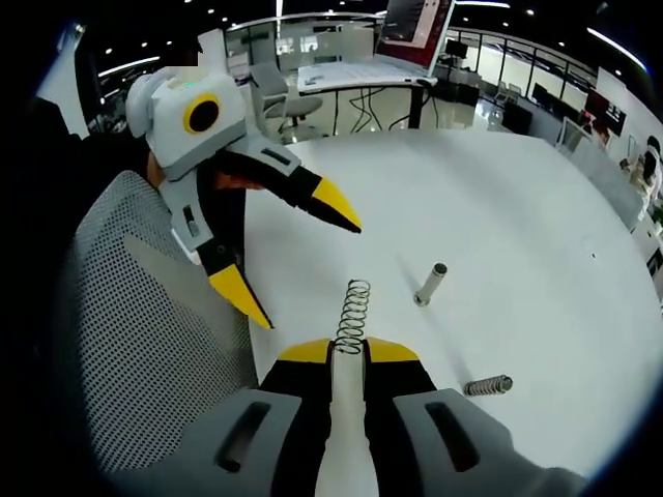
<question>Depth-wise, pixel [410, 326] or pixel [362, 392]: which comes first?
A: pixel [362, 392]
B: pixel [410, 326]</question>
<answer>A</answer>
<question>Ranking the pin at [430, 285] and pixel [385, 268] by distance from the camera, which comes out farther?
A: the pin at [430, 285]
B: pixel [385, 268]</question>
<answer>B</answer>
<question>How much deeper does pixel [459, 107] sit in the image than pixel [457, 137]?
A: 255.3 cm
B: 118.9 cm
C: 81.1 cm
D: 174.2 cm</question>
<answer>A</answer>
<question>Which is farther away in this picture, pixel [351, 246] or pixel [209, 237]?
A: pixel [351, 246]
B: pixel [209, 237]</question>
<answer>A</answer>
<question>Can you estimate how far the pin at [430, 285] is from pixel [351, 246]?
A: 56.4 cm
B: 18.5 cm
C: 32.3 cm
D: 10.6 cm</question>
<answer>D</answer>
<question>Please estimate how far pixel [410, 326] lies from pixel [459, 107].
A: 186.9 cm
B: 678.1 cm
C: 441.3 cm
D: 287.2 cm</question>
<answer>C</answer>
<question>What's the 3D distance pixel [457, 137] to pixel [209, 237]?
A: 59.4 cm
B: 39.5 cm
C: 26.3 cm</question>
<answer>A</answer>
